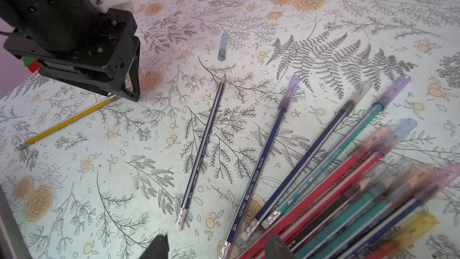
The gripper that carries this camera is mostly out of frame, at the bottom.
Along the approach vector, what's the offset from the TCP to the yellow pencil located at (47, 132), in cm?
18.2 cm.
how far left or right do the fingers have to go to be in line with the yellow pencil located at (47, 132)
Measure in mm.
251 mm left.
